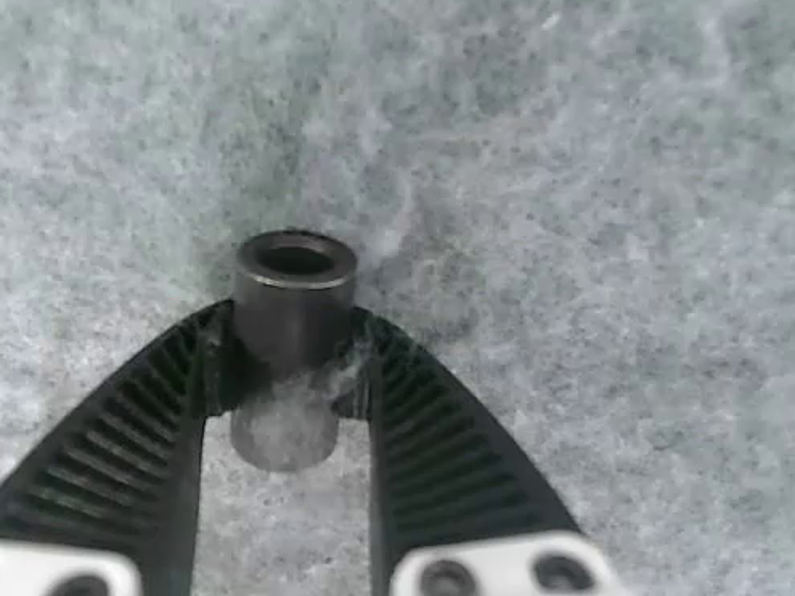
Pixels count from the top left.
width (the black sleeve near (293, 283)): 18 mm
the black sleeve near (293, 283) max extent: 39 mm
